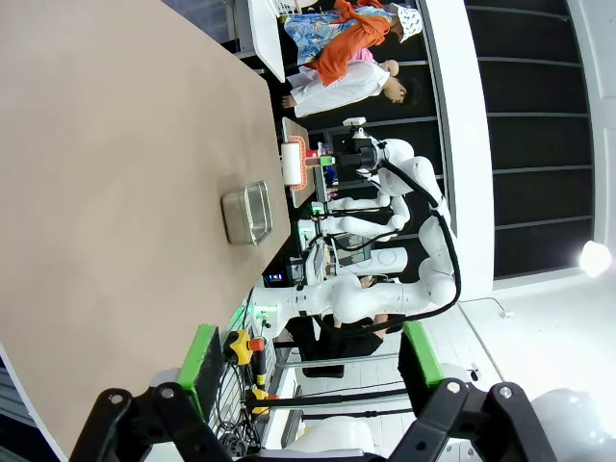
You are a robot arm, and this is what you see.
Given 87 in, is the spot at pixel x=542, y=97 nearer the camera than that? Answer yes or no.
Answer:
no
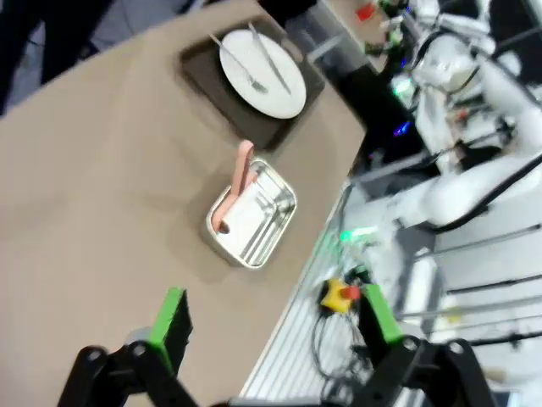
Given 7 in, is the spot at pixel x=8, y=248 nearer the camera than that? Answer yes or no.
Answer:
no
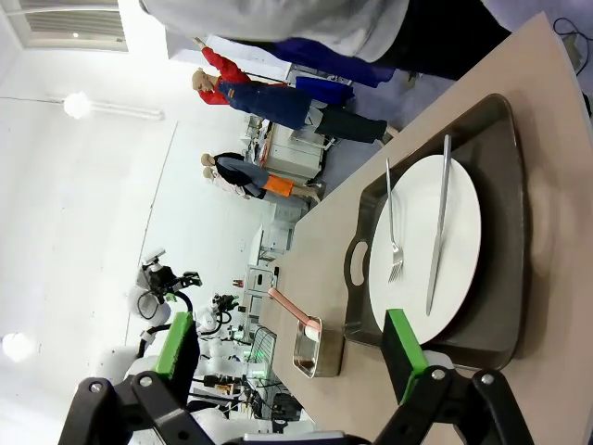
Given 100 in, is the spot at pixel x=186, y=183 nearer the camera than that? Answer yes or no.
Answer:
no
